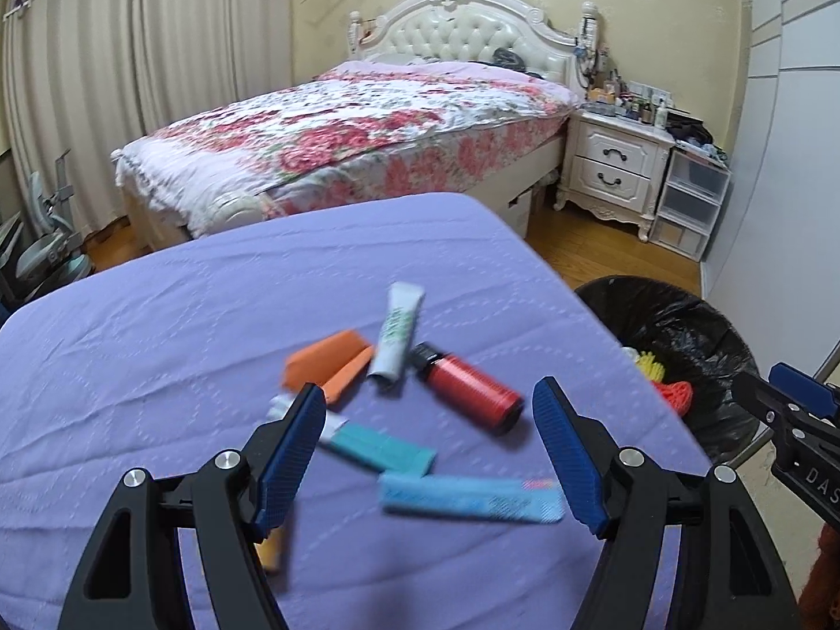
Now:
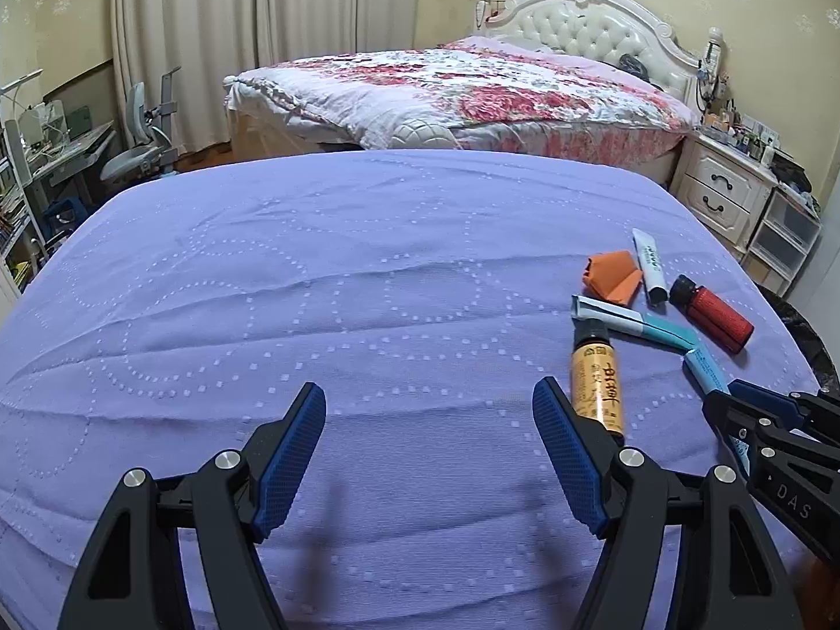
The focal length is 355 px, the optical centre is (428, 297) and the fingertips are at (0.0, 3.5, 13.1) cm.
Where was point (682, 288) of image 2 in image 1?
[421, 360]
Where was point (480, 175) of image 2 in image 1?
[249, 257]
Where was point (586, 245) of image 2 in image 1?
[323, 324]
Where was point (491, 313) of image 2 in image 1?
[204, 430]
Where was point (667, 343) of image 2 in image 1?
[359, 459]
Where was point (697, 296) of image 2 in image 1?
[435, 369]
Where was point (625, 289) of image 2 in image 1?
[336, 383]
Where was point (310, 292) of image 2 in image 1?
[97, 422]
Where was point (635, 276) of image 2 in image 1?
[362, 358]
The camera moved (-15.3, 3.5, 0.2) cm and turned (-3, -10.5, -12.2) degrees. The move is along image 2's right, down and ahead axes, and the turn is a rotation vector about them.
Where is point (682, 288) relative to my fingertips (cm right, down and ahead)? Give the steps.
Same point in image 1: (421, 360)
Lens distortion: too large to triangulate
Depth by eye ≈ 20.1 cm
Right of the camera ≈ 17.8 cm
Down from the camera ≈ -0.6 cm
From the fingertips = (right, down, depth) - fingertips = (17.8, -0.6, 20.1) - (0.0, 3.5, 13.1) = (17.8, -4.1, 7.0) cm
Between the fingers? no
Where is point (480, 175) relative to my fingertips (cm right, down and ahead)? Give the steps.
Same point in image 1: (249, 257)
Lens distortion: too large to triangulate
Depth by eye ≈ 33.6 cm
Right of the camera ≈ 5.2 cm
Down from the camera ≈ -12.2 cm
From the fingertips = (right, down, depth) - fingertips = (5.2, -12.2, 33.6) - (0.0, 3.5, 13.1) = (5.2, -15.7, 20.5) cm
Between the fingers? no
